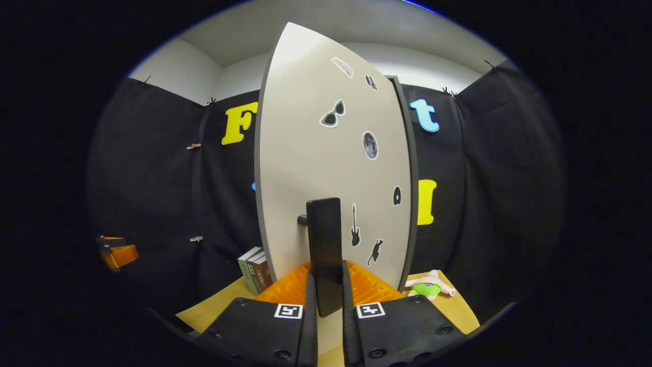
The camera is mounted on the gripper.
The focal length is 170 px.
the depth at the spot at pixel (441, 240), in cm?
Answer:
approximately 88 centimeters
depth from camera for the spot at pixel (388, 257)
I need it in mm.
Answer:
approximately 289 millimeters
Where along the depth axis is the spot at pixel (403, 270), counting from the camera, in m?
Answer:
approximately 0.36 meters
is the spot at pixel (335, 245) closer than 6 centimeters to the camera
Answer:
no
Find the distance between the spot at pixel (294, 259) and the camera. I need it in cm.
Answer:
approximately 14 centimeters
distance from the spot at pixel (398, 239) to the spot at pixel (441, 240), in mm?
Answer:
approximately 904 millimeters
